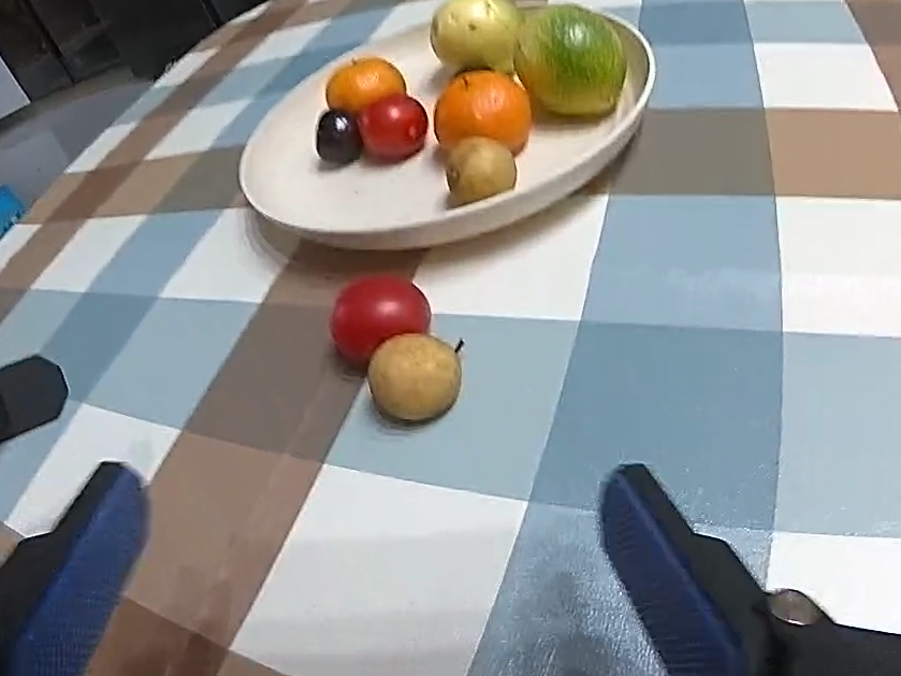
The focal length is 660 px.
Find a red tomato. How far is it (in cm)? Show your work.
Location: (375, 306)
Endpoints: (332, 336), (420, 291)
Size in pixels = √((420 - 332)² + (336 - 291)²) = 99 px
Actual size ≈ 3.2 cm
Depth = focal length × actual size / size in pixels = 660 × 3.2 / 99 = 21.3 cm
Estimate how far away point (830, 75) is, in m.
0.24
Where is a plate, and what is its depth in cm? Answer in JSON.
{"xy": [369, 204], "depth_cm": 28.9}
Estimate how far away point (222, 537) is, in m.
0.19
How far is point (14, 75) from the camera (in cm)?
269.4
